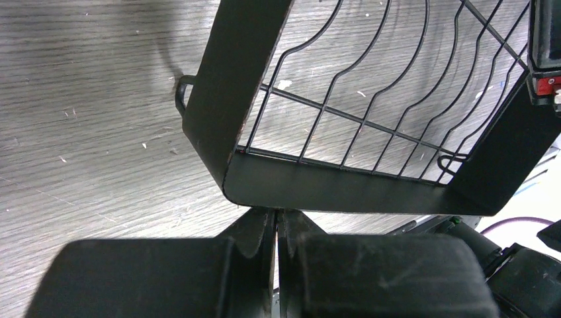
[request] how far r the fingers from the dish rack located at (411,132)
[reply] Roughly 16.6 cm.
